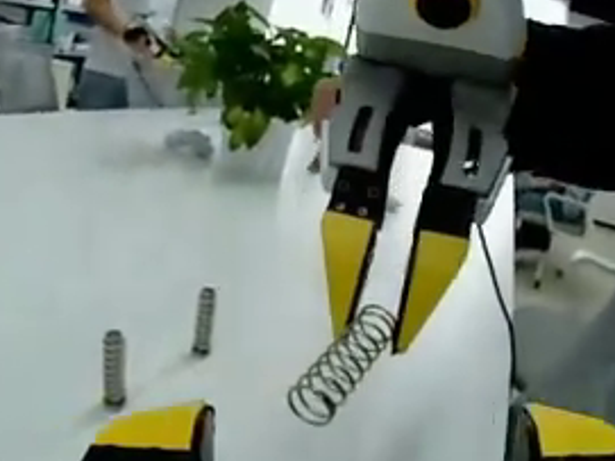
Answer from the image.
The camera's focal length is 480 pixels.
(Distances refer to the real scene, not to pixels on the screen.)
the spot at pixel column 588, row 289 distance from the spot at pixel column 110, row 110: 123 inches.
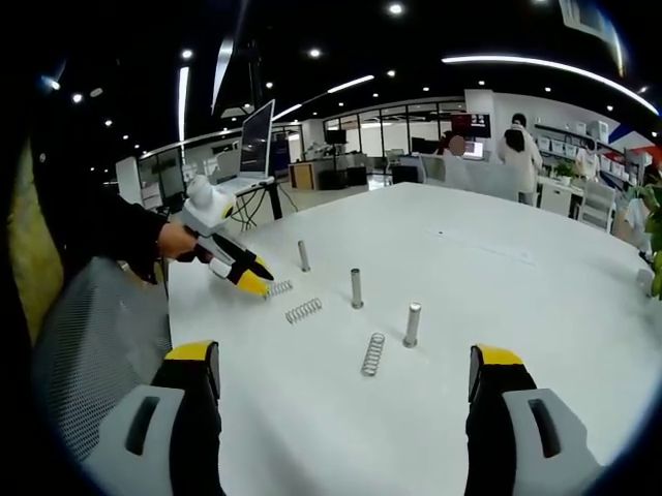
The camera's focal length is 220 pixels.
the spot at pixel column 476, row 185 distance from the spot at pixel column 373, row 411: 47 inches.
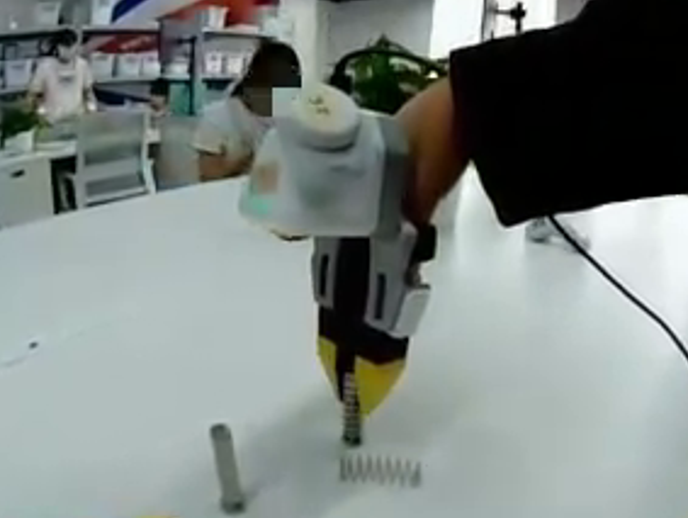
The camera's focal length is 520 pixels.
the spot at pixel column 485, row 25 distance from the spot at pixel column 139, row 113: 80 inches.
